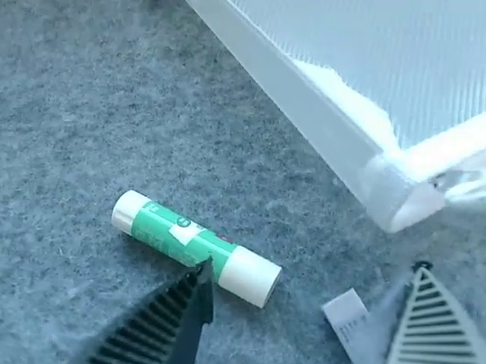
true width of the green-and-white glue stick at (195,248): 2.0 centimeters
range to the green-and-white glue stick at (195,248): 18.2 centimeters
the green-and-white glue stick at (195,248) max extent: 8.5 centimeters
